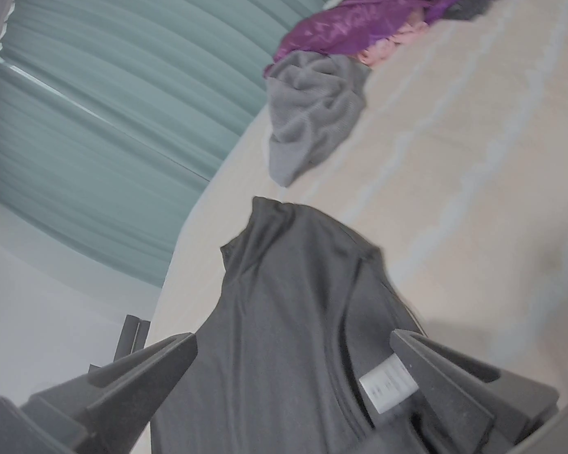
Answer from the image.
Input: Depth estimate for point x=292, y=182, please. Reply in plain English.
Output: Its depth is about 315 millimetres.
Input: Depth estimate for point x=392, y=173, please. Reply in plain English.
Output: Its depth is about 171 millimetres.
Input: Depth estimate for point x=139, y=277, please. Reply in plain English.
Output: Its depth is about 2138 millimetres.
Input: Depth estimate for point x=454, y=143, please. Reply in plain English.
Output: Its depth is about 129 millimetres.
Input: Depth estimate for point x=229, y=86, please. Reply in plain English.
Output: Its depth is about 1209 millimetres.
